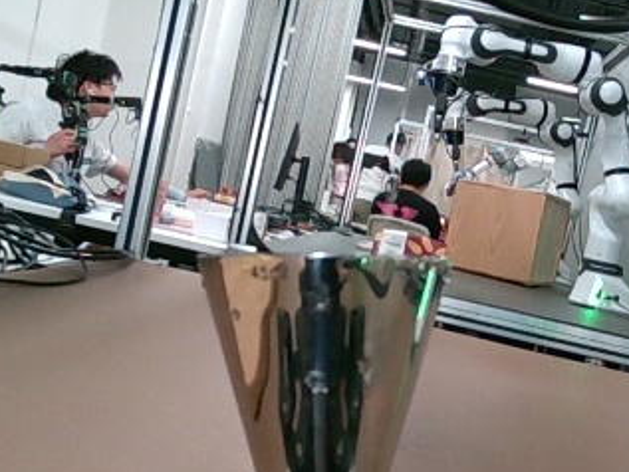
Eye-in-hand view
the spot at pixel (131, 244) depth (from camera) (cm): 122
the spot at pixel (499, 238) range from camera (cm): 268
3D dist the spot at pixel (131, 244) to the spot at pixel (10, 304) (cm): 47
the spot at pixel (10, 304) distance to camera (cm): 75
